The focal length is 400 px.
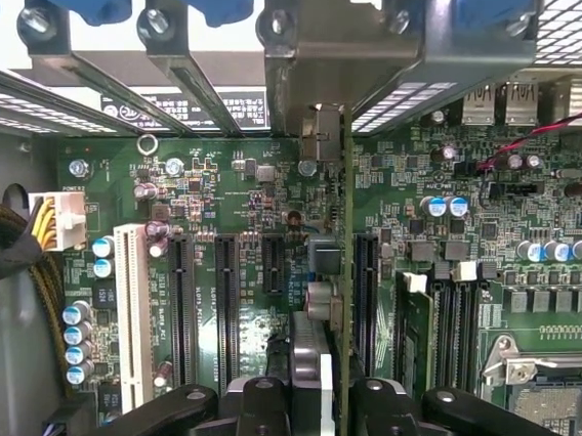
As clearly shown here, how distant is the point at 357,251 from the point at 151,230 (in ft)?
0.292

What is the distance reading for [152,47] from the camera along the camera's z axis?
7.0cm

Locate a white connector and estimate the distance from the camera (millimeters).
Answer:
[58, 220], 154 millimeters

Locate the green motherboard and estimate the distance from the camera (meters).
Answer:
[216,181], 0.178 meters

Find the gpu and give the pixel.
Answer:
(314, 355)

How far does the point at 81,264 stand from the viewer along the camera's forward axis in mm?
178

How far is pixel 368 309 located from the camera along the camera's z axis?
0.176 m

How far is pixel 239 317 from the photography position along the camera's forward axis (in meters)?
0.183

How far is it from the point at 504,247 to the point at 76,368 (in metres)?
0.200

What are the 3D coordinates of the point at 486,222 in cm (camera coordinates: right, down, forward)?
(8.9, 0.2, 18.4)

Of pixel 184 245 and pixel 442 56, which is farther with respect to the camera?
pixel 184 245

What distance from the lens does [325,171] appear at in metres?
0.178

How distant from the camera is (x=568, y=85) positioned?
0.153m

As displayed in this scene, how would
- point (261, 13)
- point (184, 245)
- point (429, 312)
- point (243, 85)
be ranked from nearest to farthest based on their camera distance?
point (261, 13)
point (243, 85)
point (429, 312)
point (184, 245)

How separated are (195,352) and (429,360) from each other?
10.1 centimetres

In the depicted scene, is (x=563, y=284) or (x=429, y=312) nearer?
(x=429, y=312)

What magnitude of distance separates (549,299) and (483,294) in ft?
0.094

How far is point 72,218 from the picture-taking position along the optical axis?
0.161 meters

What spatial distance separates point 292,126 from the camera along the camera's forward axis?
0.151 meters

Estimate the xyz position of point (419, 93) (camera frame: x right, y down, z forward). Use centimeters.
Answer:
(3.0, -2.9, 9.5)
